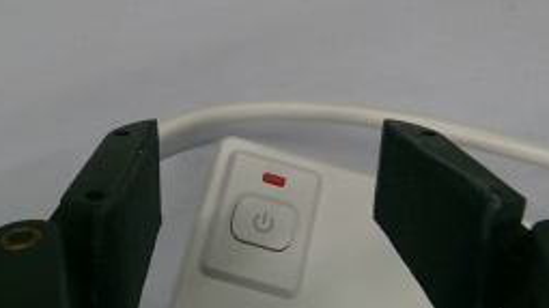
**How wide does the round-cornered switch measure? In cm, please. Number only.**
1.8

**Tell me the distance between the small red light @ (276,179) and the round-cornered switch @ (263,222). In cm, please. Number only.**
1.4

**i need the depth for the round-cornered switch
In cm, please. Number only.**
13.5

